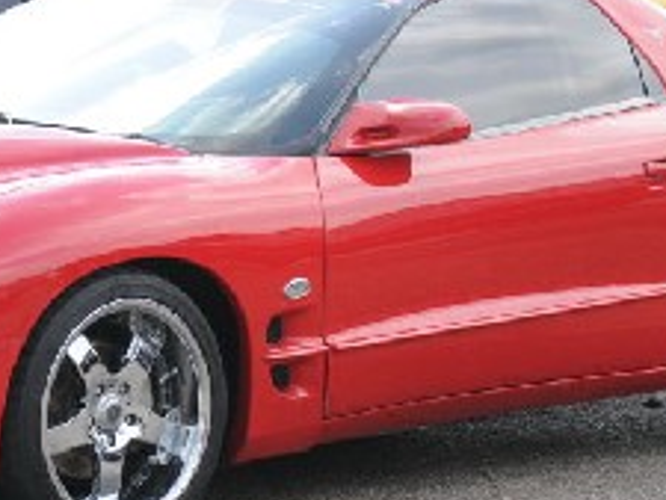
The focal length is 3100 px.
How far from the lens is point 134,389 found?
259 inches

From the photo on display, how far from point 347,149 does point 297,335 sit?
1.53 ft

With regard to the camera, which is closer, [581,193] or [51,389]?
[51,389]

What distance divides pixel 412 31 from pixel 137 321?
124cm

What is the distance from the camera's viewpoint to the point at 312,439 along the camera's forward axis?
23.0 feet

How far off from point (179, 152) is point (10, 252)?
74cm

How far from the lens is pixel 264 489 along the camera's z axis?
7438 millimetres

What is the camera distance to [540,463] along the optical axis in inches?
312

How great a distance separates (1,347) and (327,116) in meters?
1.20

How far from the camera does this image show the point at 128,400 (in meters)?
6.55

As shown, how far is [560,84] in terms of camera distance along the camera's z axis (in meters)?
7.75

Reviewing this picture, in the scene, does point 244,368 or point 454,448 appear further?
point 454,448

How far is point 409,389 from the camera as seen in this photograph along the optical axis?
7.18 m

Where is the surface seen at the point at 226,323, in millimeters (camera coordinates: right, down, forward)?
(-233, 162, 6801)

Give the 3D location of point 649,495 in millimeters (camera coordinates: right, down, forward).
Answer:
(760, 591, 7534)

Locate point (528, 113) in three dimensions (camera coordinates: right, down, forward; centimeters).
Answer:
(47, -33, 760)

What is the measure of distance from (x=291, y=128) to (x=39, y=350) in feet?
3.38

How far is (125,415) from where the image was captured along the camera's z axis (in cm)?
654

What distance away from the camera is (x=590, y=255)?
7604mm

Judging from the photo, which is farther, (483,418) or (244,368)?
(483,418)

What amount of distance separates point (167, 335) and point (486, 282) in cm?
101
